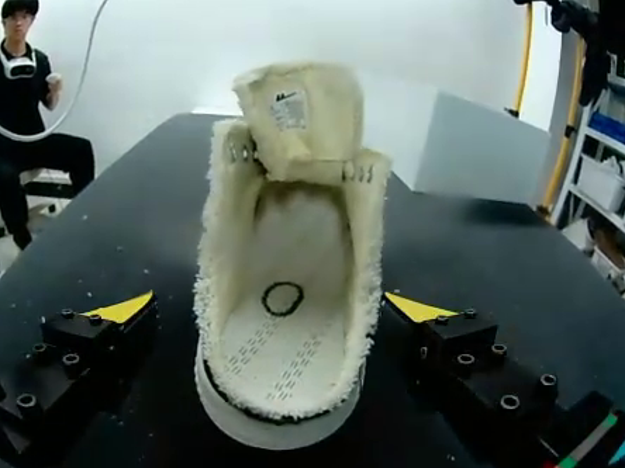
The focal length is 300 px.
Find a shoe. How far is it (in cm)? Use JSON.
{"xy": [292, 269], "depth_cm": 19.7}
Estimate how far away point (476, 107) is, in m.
0.323
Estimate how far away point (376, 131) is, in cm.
51.0
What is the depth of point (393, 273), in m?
0.217
